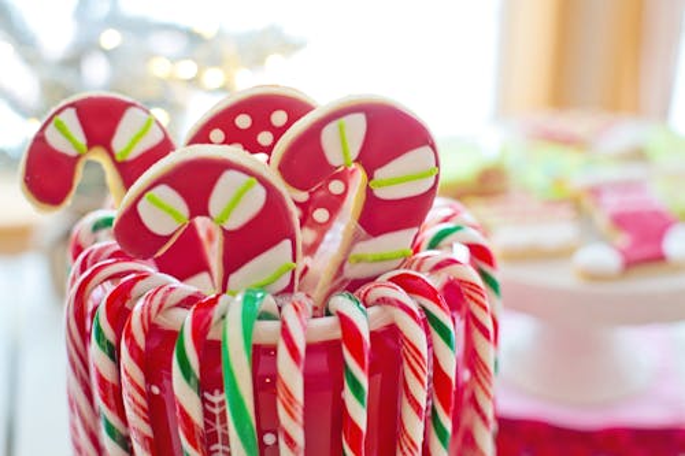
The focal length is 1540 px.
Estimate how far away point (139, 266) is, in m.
0.62
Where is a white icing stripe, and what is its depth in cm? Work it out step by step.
Location: (265, 270)
Edges: (228, 289), (293, 255)
Size in pixels = sqrt((293 - 228)**2 + (289 - 255)**2) = 73 px
Real size ~ 2.8 cm
Distance from the camera = focal length * real size / size in pixels = 1540 * 2.8 / 73 = 59.1 cm
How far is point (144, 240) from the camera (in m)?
0.58
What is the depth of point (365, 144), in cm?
58.7
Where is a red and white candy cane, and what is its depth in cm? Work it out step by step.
Location: (369, 188)
Edges: (352, 286), (363, 97)
Size in pixels = sqrt((363 - 352)**2 + (286 - 97)**2) = 189 px
Real size ~ 7.3 cm
Distance from the camera = focal length * real size / size in pixels = 1540 * 7.3 / 189 = 59.5 cm
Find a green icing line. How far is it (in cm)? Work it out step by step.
Location: (403, 178)
Edges: (369, 185), (437, 170)
Size in pixels = sqrt((437 - 369)**2 + (185 - 170)**2) = 70 px
Real size ~ 2.7 cm
Distance from the camera = focal length * real size / size in pixels = 1540 * 2.7 / 70 = 59.4 cm
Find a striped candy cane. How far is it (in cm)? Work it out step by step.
Location: (81, 348)
Edges: (74, 451), (100, 262)
Size in pixels = sqrt((100 - 74)**2 + (451 - 262)**2) = 191 px
Real size ~ 7.8 cm
Distance from the camera = focal length * real size / size in pixels = 1540 * 7.8 / 191 = 62.9 cm
